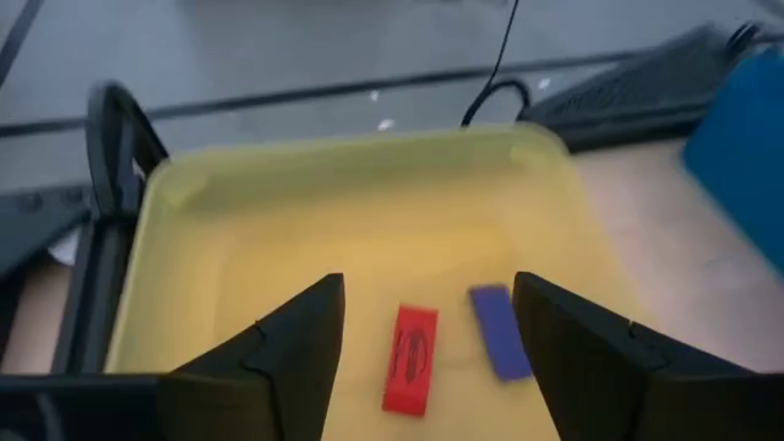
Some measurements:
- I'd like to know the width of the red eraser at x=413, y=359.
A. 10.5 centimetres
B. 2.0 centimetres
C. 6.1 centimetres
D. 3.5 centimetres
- B
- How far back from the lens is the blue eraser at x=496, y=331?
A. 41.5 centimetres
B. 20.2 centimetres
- B
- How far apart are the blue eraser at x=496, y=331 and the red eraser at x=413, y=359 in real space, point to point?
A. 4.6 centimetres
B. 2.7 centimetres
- A
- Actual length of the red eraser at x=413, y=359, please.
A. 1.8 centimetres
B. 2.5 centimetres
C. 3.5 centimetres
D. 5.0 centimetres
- D
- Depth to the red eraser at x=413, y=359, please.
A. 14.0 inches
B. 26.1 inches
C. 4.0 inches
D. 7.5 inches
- D
